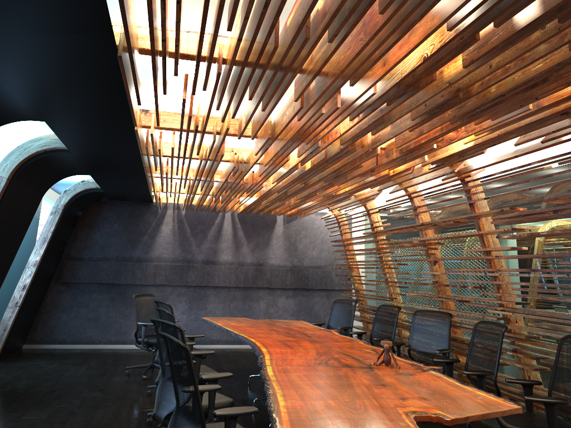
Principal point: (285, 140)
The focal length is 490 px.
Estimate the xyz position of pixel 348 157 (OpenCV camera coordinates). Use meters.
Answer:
(0.74, 0.19, 5.68)

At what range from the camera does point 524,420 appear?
154 inches

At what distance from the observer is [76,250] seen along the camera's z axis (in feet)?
34.3

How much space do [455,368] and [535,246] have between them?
6.27 feet

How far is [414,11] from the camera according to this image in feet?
7.83

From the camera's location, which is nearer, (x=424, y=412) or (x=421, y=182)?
(x=424, y=412)

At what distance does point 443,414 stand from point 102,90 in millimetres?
3408

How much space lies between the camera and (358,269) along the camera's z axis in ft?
33.0

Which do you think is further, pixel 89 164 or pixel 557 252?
pixel 89 164

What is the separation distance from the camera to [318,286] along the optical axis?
11.4 metres

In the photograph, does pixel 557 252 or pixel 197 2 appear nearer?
pixel 197 2

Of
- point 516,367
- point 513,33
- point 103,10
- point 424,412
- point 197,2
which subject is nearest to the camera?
point 513,33

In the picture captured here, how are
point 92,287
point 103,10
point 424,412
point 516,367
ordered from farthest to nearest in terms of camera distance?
point 92,287, point 516,367, point 424,412, point 103,10

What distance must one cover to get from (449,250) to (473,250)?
2713 millimetres

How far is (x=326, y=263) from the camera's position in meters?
11.6

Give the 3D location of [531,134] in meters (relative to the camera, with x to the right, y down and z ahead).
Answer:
(2.22, -0.06, 4.42)

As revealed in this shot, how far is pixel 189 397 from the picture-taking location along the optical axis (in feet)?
10.3

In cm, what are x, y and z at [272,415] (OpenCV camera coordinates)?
(-8, 166, 295)

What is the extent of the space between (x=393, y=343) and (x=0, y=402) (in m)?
4.93

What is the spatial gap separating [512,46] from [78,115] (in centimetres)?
378

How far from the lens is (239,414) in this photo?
3.05 meters

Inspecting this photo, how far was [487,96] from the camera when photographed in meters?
3.55

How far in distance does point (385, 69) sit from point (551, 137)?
199 centimetres
